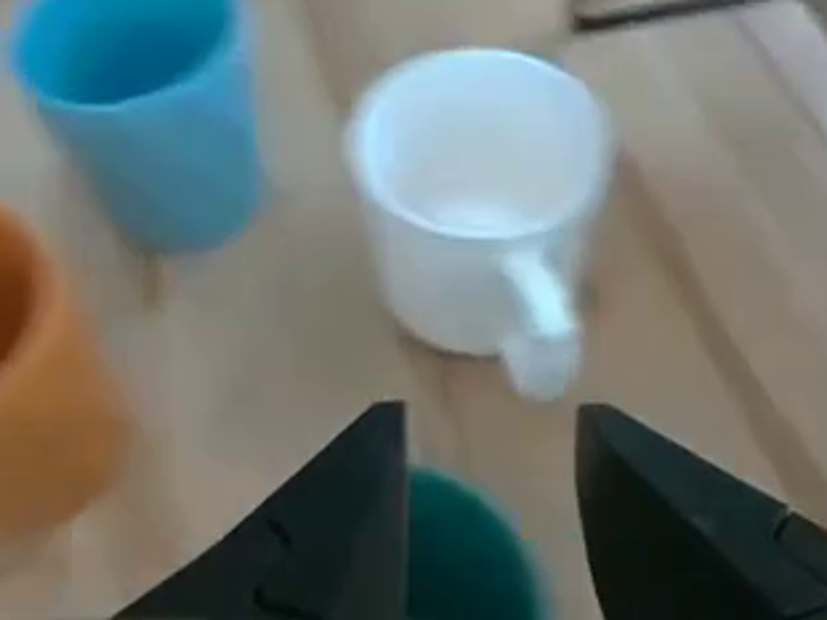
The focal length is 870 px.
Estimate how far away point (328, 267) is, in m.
0.37
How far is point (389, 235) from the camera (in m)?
0.29
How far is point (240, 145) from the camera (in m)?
0.35
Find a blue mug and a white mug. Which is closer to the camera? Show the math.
Blue mug: at (131, 59), depth ≈ 36.3 cm
White mug: at (479, 134), depth ≈ 32.2 cm
Depths: 32.2 < 36.3
Answer: white mug
